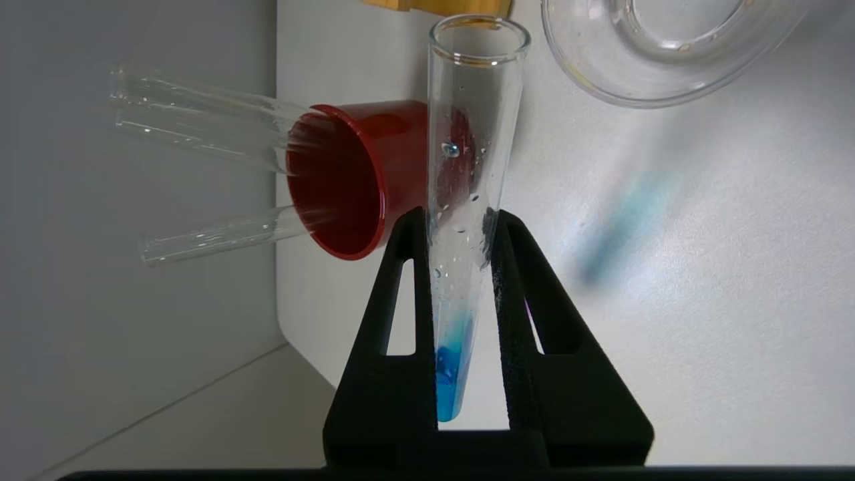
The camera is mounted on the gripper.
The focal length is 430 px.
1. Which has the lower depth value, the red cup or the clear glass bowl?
The clear glass bowl, by the look of it.
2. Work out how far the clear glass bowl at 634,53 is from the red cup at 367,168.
It's about 15.8 cm.
